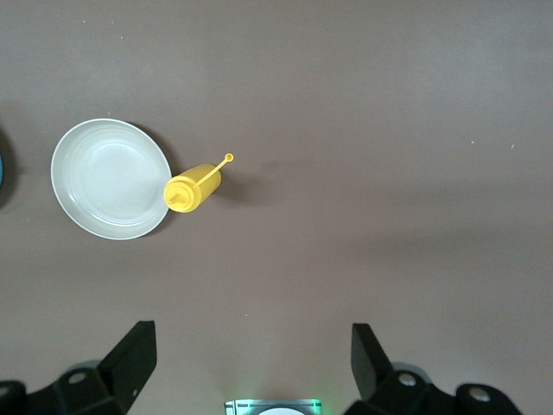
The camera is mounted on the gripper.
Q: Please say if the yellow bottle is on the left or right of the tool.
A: left
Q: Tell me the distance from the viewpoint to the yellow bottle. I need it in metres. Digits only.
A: 0.409
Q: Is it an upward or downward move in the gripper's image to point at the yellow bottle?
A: up
